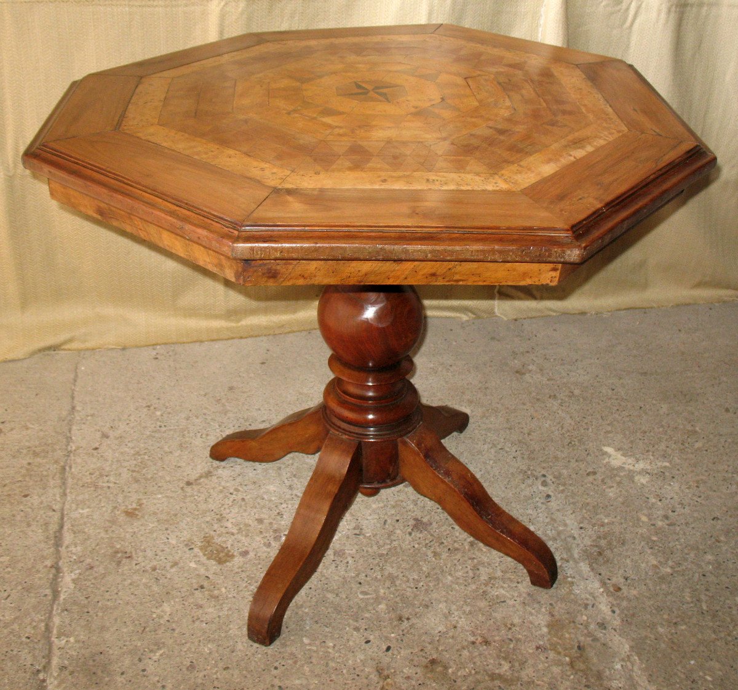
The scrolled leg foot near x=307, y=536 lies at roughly 2.03 m from the camera.
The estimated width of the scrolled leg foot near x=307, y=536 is 0.07 m.
